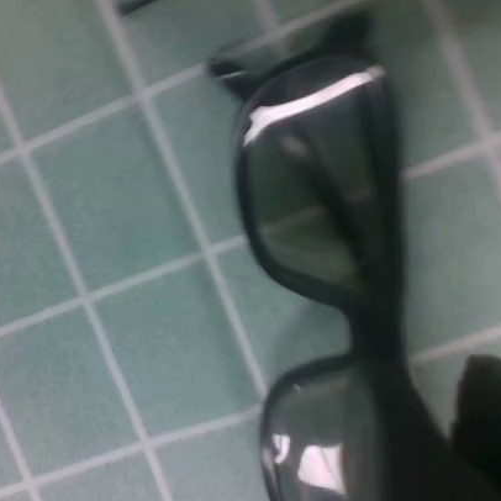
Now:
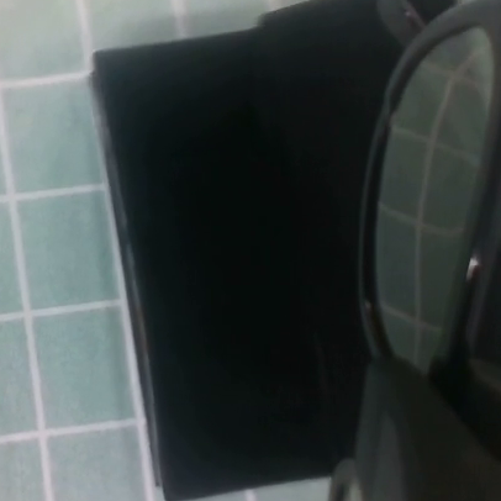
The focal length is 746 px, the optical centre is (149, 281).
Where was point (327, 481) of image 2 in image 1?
out of view
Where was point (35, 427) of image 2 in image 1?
out of view
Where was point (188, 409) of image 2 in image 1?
out of view
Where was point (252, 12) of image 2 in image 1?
out of view
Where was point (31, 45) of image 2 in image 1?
out of view
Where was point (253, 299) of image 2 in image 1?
out of view
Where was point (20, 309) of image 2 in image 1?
out of view
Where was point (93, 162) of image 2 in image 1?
out of view
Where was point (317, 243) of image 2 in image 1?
out of view
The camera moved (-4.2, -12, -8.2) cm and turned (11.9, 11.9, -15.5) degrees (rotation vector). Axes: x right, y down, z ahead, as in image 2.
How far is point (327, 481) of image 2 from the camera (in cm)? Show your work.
In image 1: out of view, so can't triangulate
Depth ≈ 30.5 cm
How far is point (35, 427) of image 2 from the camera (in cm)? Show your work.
In image 1: out of view, so can't triangulate
Depth ≈ 30.7 cm
